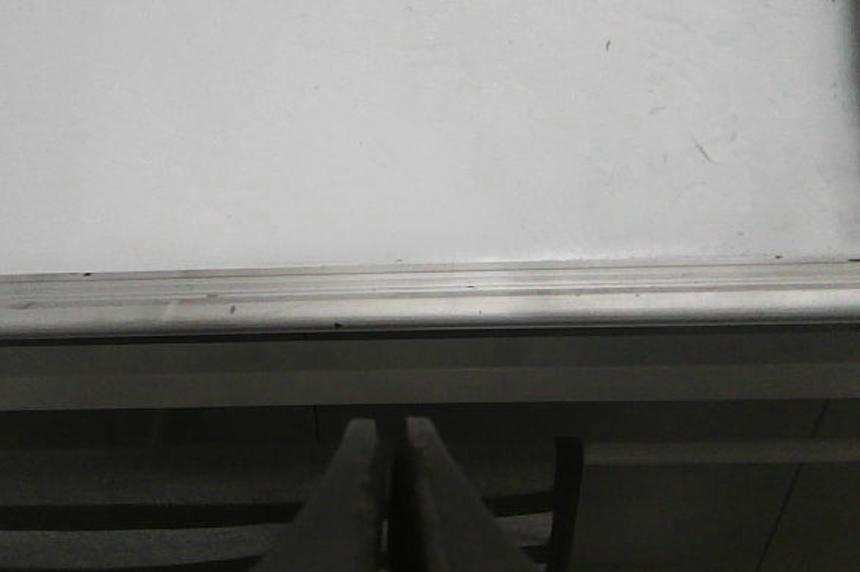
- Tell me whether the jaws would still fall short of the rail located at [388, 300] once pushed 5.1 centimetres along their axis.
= yes
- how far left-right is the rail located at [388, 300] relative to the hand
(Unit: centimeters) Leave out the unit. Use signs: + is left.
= -0.2
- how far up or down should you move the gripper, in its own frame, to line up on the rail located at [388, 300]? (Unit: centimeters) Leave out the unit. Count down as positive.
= 2.1
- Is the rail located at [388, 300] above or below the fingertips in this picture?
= above
